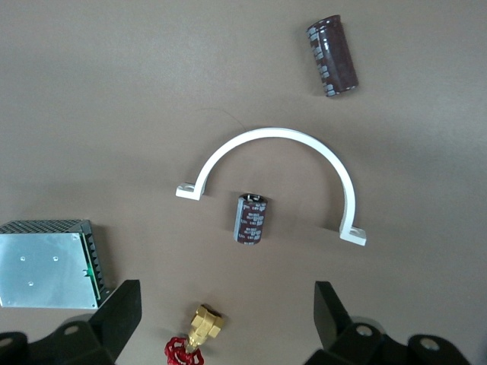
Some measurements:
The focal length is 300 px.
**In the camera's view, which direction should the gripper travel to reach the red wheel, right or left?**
Left

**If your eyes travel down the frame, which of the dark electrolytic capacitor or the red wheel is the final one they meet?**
The red wheel

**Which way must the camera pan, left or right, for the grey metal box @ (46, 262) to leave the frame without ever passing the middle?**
Right

